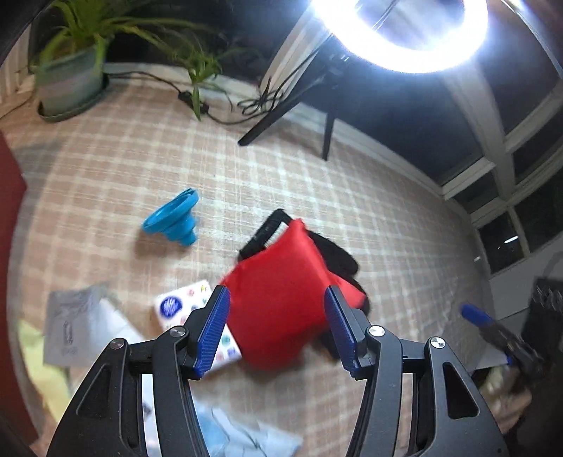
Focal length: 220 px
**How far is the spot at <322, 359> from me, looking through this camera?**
0.22m

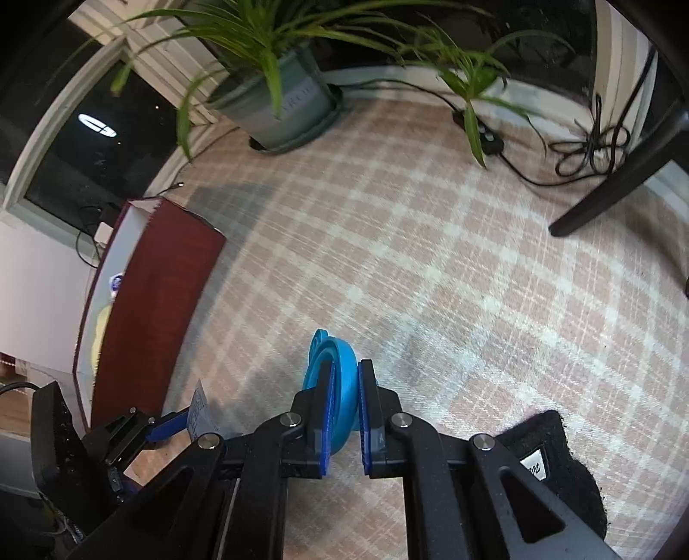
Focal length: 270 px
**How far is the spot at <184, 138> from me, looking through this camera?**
0.17m

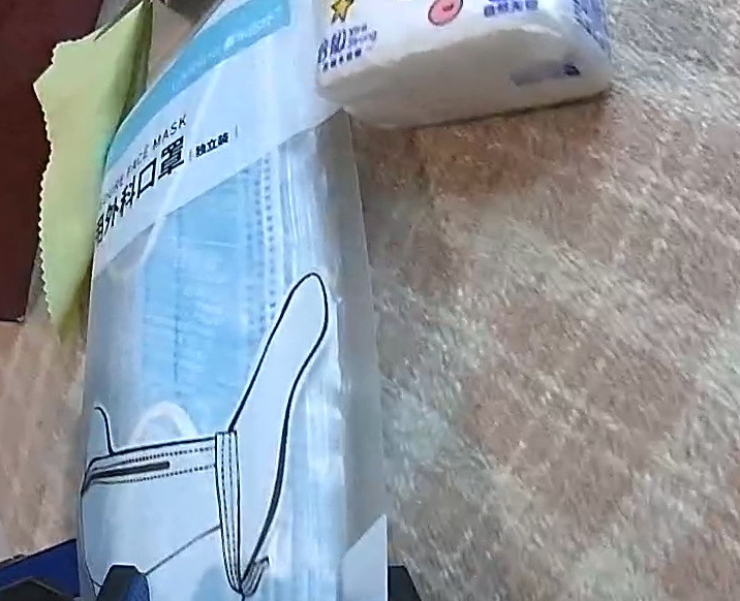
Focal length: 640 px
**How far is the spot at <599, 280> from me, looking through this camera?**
0.10m

